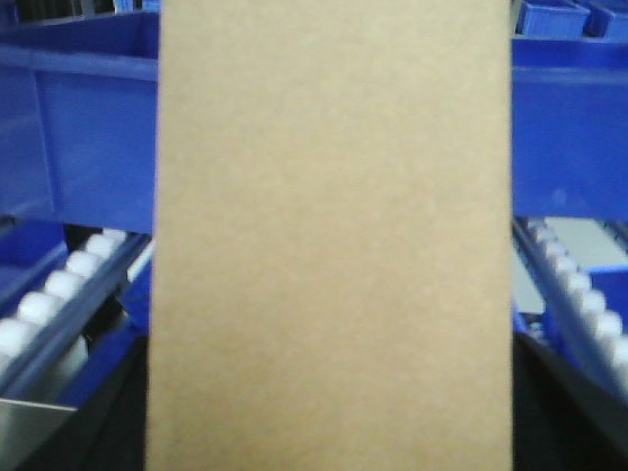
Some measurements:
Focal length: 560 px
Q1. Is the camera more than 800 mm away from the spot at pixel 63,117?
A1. No.

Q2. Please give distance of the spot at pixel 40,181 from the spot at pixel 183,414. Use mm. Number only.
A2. 519

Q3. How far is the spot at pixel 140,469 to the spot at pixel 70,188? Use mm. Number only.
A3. 502

